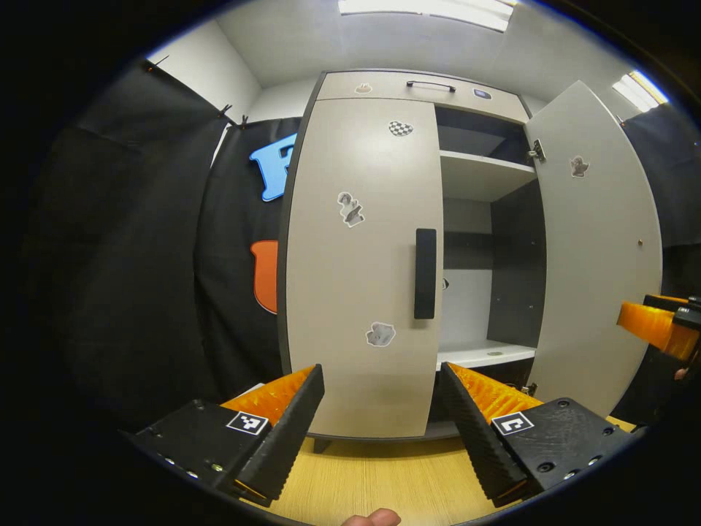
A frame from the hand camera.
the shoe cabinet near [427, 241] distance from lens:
12.1 inches
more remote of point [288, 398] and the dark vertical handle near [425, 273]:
The dark vertical handle near [425, 273]
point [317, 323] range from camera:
13.8 inches
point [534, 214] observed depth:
15.4 inches
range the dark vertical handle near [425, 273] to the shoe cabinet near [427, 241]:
2.0 inches
